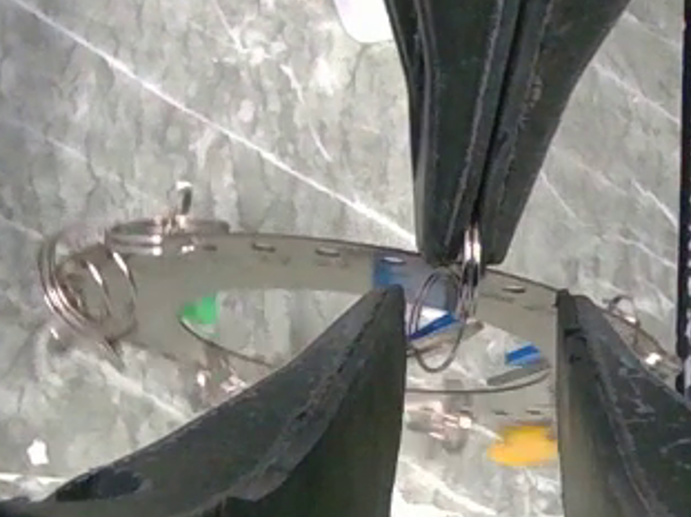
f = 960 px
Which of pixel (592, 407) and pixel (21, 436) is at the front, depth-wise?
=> Pixel (592, 407).
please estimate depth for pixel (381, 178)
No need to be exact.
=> 41 cm.
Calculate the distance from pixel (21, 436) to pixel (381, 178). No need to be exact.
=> 17 cm.
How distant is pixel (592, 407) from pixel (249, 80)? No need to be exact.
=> 33 cm.
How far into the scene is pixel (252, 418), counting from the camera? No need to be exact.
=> 10 cm.
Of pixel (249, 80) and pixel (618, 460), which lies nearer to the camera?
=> Pixel (618, 460).
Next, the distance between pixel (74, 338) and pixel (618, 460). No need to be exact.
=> 32 cm.
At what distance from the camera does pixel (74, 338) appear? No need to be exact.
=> 38 cm.
